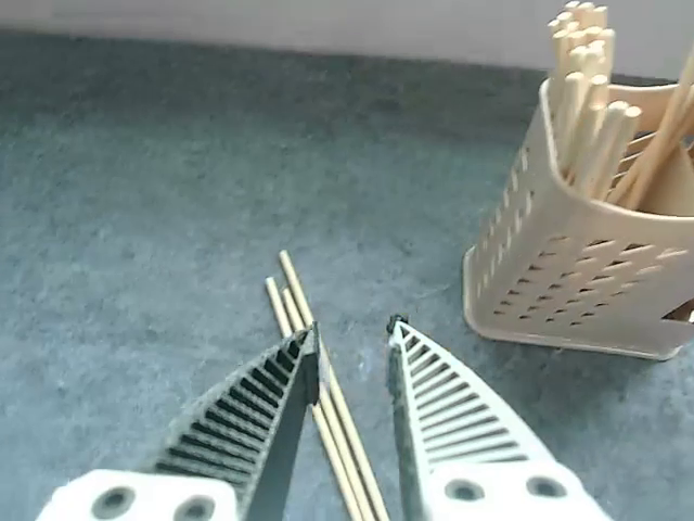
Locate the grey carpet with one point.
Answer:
(130, 197)

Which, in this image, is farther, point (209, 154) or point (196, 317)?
point (209, 154)

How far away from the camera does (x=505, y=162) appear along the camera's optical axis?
0.398 metres

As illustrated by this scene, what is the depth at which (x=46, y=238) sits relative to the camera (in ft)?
1.148

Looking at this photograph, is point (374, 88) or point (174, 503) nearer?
point (174, 503)

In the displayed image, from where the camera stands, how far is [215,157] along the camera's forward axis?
0.392 meters

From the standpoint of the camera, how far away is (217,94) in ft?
1.400

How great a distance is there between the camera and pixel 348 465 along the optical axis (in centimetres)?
28.3

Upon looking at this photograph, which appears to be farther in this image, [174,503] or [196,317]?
[196,317]

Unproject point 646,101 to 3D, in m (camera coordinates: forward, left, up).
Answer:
(0.226, -0.138, 0.073)

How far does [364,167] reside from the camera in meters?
0.393

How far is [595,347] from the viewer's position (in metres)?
0.318

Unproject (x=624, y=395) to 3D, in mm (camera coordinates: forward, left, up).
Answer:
(308, -174, -85)

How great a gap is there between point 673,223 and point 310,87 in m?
0.324

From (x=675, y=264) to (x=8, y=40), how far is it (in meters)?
0.557

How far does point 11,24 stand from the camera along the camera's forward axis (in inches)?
17.98

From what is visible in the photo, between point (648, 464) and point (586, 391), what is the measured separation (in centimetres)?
5.1

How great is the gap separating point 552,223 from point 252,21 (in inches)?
13.79
